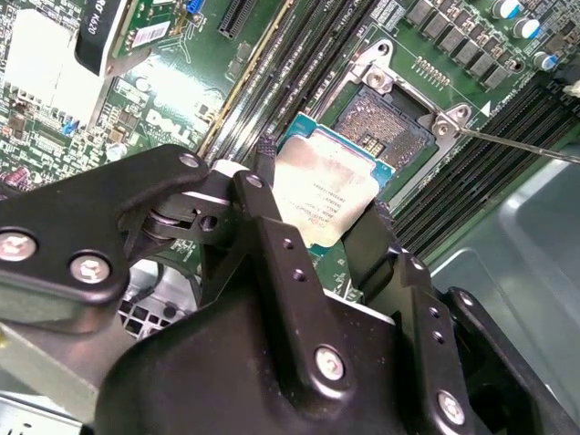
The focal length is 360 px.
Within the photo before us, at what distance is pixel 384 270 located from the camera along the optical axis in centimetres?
12.3

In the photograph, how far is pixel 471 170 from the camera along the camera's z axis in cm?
20.8

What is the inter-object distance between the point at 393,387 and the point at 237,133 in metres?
0.16

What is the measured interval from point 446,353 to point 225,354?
0.165ft

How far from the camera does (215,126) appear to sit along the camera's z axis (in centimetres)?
19.9

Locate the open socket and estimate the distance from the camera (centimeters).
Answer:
[386, 117], 19.3 centimeters

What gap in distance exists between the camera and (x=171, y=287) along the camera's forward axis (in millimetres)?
289

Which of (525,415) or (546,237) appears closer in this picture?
(525,415)

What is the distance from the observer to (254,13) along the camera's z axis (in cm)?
17.0

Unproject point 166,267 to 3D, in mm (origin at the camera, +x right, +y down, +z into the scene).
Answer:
(-95, 38, 277)

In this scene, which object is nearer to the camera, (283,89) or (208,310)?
(208,310)

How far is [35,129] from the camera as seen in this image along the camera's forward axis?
0.20 metres

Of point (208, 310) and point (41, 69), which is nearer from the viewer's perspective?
point (208, 310)

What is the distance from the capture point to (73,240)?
6.3 centimetres

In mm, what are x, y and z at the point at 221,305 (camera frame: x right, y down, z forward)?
(-14, 17, 71)

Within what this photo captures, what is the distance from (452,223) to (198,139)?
0.17 m

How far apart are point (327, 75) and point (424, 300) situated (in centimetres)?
13.0

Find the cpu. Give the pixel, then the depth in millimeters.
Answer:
(330, 194), 145 millimeters

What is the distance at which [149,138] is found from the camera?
0.21 meters
